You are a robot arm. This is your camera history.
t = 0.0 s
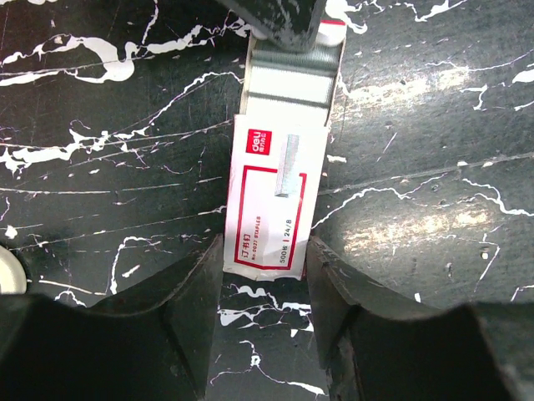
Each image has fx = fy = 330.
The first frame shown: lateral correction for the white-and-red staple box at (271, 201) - right by 0.3 centimeters
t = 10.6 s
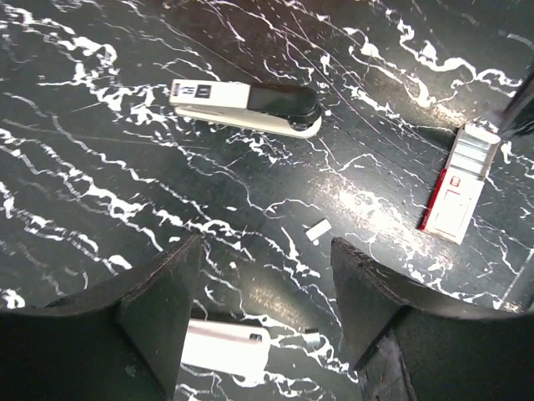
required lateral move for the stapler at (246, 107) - left
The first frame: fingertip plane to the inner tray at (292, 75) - 4.9 centimeters
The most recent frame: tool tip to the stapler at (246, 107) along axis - 17.6 centimeters
